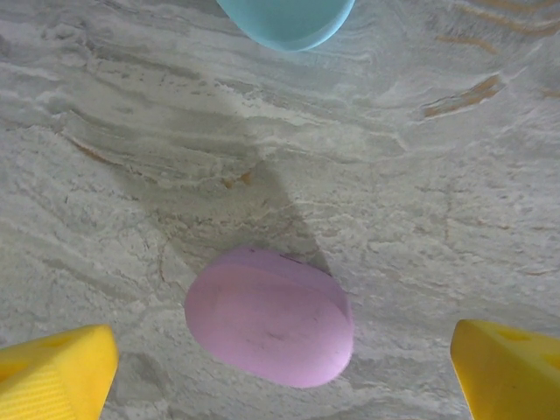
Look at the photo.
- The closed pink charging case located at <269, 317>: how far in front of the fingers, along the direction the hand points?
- 1.7 centimetres
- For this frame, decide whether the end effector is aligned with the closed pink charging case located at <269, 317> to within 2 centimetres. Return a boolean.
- True
